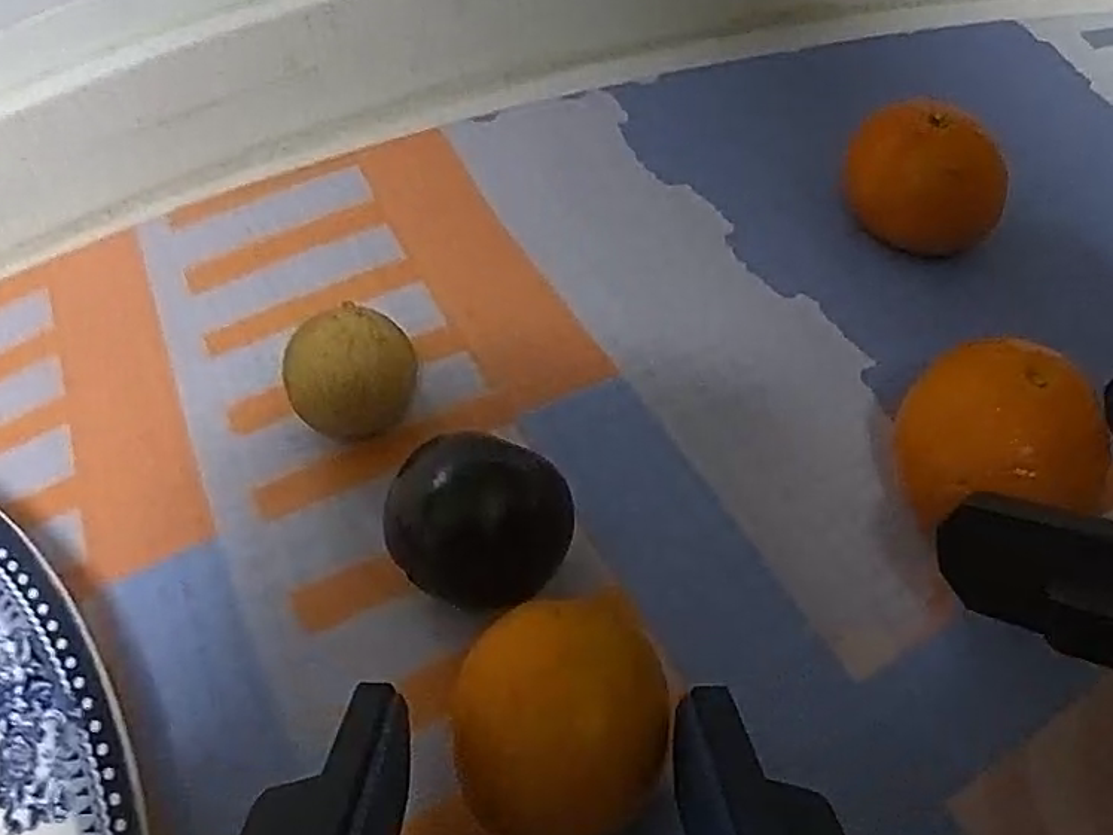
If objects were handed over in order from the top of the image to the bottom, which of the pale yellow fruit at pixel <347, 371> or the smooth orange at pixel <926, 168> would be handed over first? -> the smooth orange
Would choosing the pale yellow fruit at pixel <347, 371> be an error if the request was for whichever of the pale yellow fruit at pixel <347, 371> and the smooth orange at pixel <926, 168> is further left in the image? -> no
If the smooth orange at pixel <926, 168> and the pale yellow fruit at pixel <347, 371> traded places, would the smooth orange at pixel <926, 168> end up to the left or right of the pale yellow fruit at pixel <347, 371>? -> left
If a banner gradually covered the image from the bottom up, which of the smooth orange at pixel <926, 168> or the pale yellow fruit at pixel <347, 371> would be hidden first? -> the pale yellow fruit
